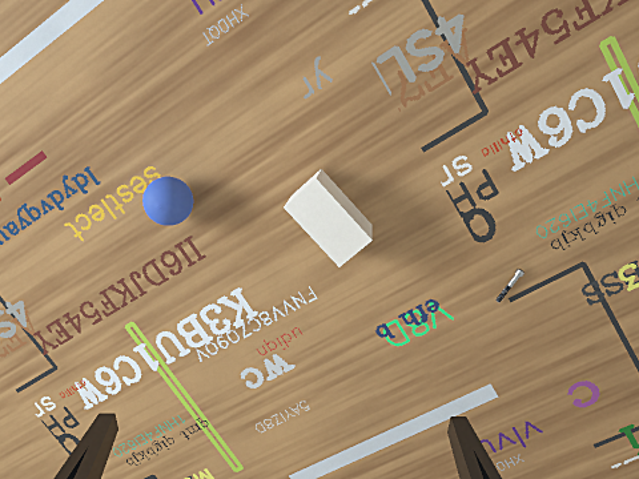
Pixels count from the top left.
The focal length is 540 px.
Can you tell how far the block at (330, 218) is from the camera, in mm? 262 millimeters.
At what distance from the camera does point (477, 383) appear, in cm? 31.2 centimeters.
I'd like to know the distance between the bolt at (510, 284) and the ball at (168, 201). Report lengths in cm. 18.5 centimeters.
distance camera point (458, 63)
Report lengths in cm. 26.2 centimeters.
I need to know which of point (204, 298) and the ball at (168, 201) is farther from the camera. Point (204, 298).
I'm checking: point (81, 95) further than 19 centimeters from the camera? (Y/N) Y.
